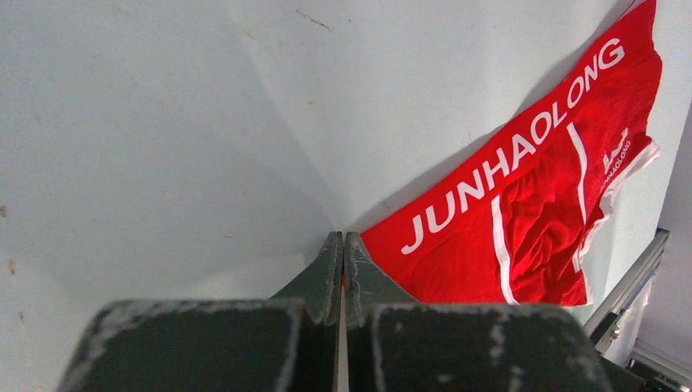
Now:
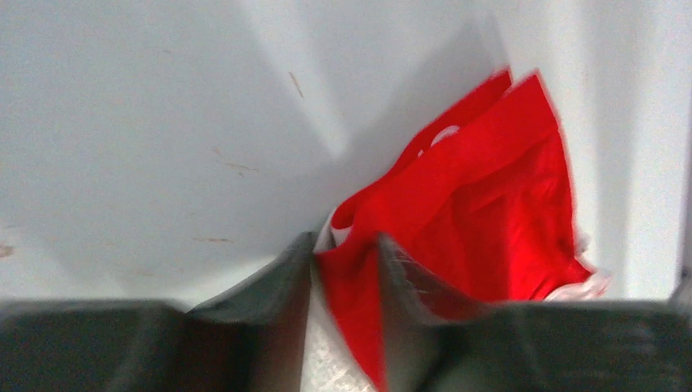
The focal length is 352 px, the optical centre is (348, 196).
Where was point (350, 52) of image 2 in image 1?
out of view
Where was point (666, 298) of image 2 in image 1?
[642, 246]
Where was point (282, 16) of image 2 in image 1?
out of view
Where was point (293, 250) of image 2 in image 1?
on the gripper
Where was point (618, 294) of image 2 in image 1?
[611, 228]
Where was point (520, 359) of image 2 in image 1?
on the gripper
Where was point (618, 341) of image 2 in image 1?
on the gripper
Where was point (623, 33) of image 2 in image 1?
out of view
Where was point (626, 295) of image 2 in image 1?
[617, 231]
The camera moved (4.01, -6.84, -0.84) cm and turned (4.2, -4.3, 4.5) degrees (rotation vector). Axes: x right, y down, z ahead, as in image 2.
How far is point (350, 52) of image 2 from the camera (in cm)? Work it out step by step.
In image 1: out of view, so can't triangulate
Depth by eye: about 14.9 cm
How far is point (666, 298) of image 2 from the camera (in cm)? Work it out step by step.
In image 1: (642, 246)
Lens distortion: small
Without the rotation = (642, 246) rotated by (-4.2, 4.3, -4.5) degrees = (698, 251)
Shift in y = 251 - 298 = -47 px
Pixels from centre = 251 - 196 = 55 px
Depth = (focal length * move down - pixels from centre * move ahead) / shift = (352 * (-6.84) - 55 * (-0.84)) / (-47) = (-2407.68 - (-46.2)) / (-47) = -2361.48 / (-47) = 50.2 cm
